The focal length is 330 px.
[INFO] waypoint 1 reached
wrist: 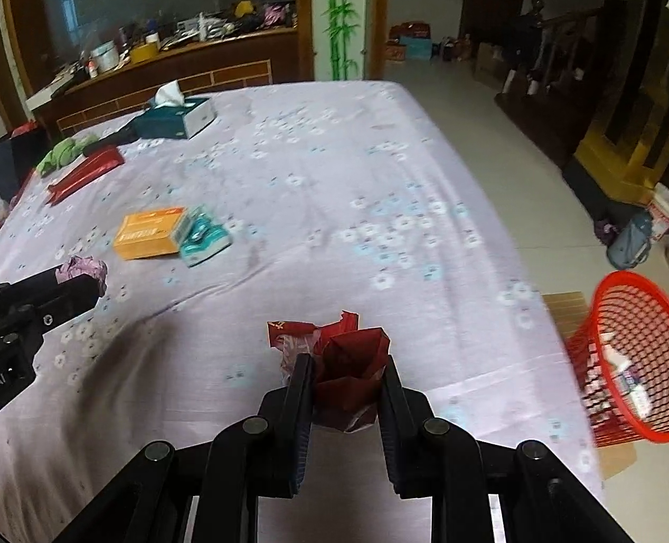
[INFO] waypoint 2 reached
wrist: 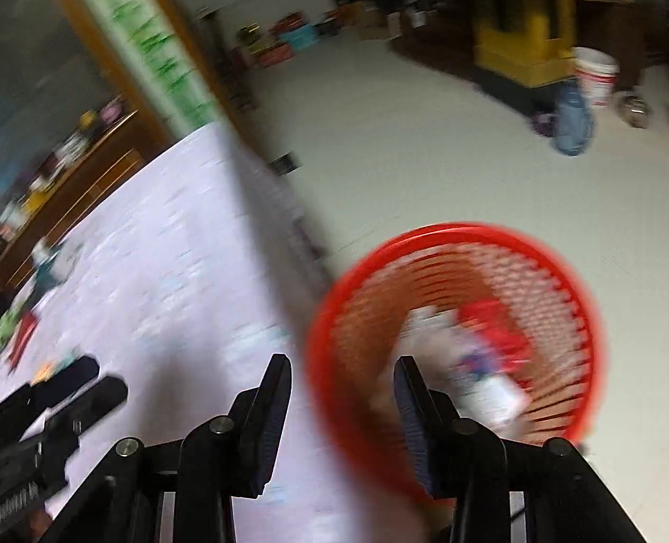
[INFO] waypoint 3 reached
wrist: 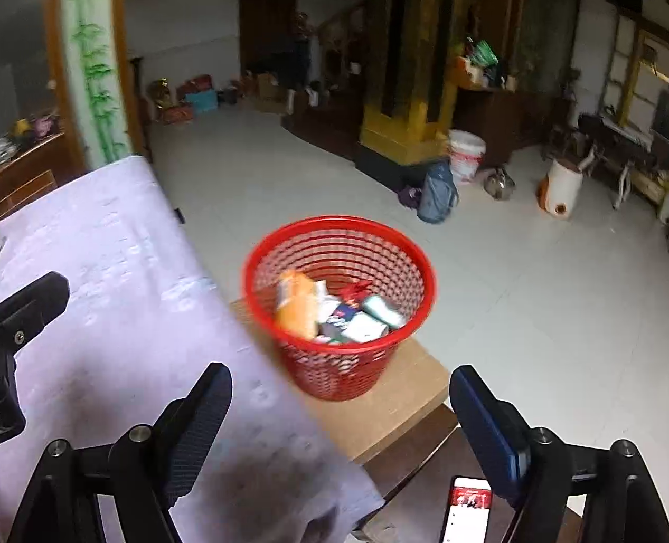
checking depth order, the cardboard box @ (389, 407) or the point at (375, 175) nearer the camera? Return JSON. {"estimate": "cardboard box @ (389, 407)"}
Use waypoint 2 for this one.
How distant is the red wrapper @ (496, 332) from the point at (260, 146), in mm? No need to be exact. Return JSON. {"estimate_mm": 2174}
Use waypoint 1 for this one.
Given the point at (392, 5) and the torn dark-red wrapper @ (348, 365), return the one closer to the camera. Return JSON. {"estimate": "torn dark-red wrapper @ (348, 365)"}
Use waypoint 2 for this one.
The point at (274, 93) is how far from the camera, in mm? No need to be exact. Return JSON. {"estimate_mm": 2673}
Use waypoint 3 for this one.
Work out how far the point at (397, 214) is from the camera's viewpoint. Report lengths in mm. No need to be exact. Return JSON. {"estimate_mm": 1888}
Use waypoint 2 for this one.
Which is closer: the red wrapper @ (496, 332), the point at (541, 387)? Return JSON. {"estimate": "point at (541, 387)"}
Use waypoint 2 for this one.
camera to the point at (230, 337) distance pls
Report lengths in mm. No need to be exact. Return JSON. {"estimate_mm": 292}
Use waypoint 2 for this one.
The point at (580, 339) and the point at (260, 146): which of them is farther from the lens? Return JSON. {"estimate": "point at (260, 146)"}
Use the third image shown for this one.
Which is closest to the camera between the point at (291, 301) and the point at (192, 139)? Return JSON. {"estimate": "point at (291, 301)"}
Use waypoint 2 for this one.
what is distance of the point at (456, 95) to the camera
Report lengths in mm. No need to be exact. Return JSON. {"estimate_mm": 1761}
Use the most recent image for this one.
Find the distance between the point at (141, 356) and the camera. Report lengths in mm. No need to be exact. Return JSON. {"estimate_mm": 287}
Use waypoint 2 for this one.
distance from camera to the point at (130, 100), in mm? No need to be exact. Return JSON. {"estimate_mm": 846}
